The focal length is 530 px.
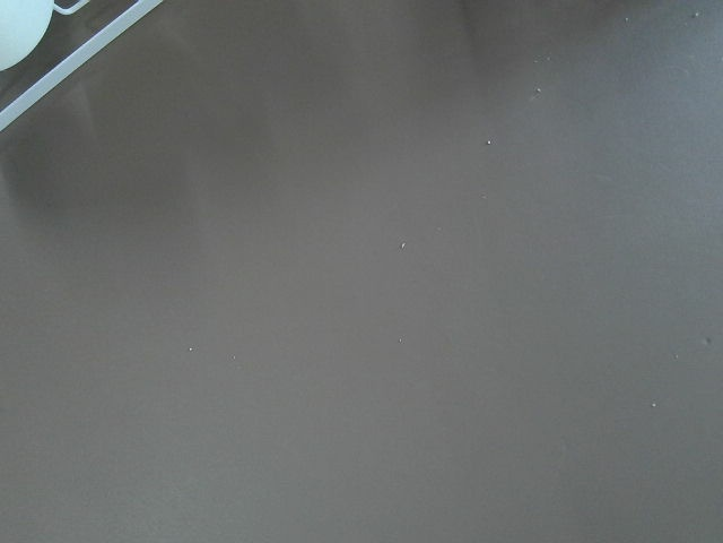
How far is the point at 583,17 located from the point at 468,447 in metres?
0.304

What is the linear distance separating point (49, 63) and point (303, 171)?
0.183 metres

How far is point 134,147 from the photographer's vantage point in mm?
354

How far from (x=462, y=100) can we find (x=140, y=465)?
13.22 inches

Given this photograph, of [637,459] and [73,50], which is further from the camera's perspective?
[637,459]

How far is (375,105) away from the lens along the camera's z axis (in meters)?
0.354

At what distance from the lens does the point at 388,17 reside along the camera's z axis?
351mm

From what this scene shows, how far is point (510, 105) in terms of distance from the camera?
355 millimetres

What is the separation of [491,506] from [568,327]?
0.138 m

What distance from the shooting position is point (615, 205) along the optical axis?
14.20 inches

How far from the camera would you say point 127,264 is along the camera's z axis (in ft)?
1.176

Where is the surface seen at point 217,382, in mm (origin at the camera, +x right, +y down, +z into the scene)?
(-100, 75, 364)

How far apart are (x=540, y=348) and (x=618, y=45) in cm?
21.2

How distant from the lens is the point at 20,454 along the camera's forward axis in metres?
0.366

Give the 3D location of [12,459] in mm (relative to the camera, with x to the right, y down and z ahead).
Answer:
(-244, 130, 366)

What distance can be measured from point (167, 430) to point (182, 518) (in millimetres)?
64

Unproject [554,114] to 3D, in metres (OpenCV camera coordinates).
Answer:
(0.130, -0.108, 0.356)

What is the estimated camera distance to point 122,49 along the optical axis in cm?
35.0

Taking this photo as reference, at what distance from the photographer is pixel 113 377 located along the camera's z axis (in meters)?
0.363
